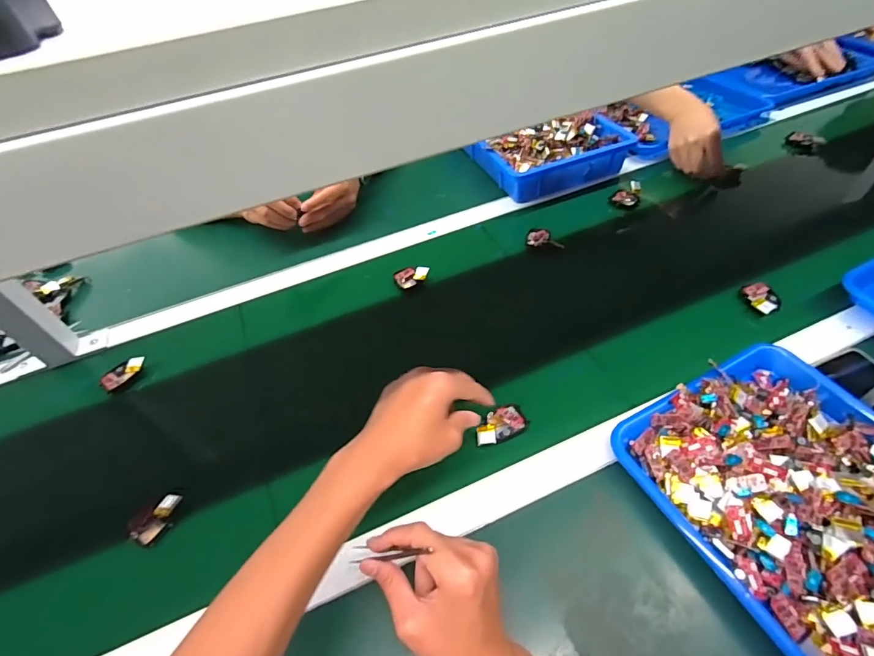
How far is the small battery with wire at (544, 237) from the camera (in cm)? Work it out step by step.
Opposite edges: (525, 243), (563, 245)
Physical size ≈ 6.1 cm
Apparent size = √((563 − 525)² + (245 − 243)²) = 38 px
Focal length ≈ 440 px
Distance = focal length × physical size / apparent size = 440 × 6.1 / 38 = 70.6 cm
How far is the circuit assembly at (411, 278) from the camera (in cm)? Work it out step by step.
Opposite edges: (394, 283), (429, 268)
Physical size ≈ 5.8 cm
Apparent size = √((429 − 394)² + (283 − 268)²) = 38 px
Distance = focal length × physical size / apparent size = 440 × 5.8 / 38 = 67.2 cm
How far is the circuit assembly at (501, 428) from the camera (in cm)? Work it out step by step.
Opposite edges: (476, 439), (525, 417)
Physical size ≈ 6.0 cm
Apparent size = √((525 − 476)² + (439 − 417)²) = 54 px
Distance = focal length × physical size / apparent size = 440 × 6.0 / 54 = 48.9 cm
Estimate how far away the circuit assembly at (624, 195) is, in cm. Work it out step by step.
Opposite edges: (608, 198), (640, 198)
Physical size ≈ 5.5 cm
Apparent size = 640 − 608 = 32 px
Distance = focal length × physical size / apparent size = 440 × 5.5 / 32 = 75.6 cm
